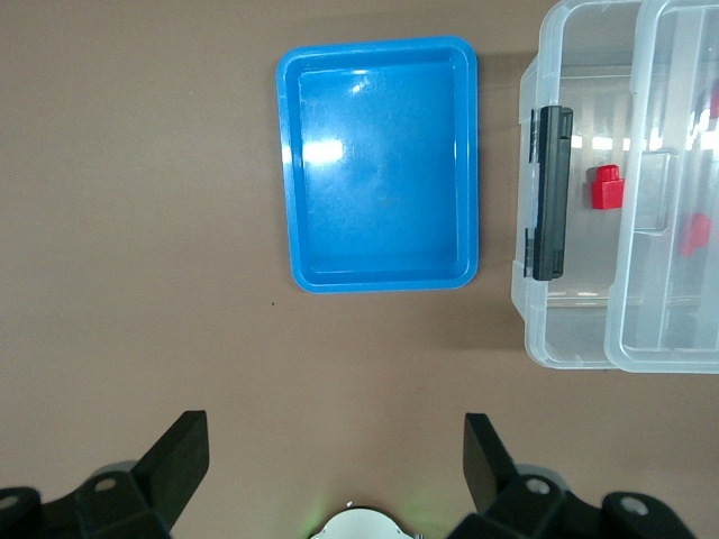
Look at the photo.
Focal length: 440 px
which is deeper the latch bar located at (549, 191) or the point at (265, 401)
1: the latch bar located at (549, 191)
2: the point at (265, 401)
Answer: 2
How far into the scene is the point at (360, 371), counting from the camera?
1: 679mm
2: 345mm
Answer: 1
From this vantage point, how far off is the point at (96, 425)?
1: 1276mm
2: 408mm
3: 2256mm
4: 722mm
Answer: 4
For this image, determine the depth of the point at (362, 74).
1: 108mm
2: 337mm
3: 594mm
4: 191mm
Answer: 3
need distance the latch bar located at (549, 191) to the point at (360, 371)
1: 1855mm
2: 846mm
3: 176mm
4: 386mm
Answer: 4
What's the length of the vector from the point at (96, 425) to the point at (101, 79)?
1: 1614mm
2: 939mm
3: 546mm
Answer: 3
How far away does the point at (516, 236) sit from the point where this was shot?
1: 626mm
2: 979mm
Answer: 1
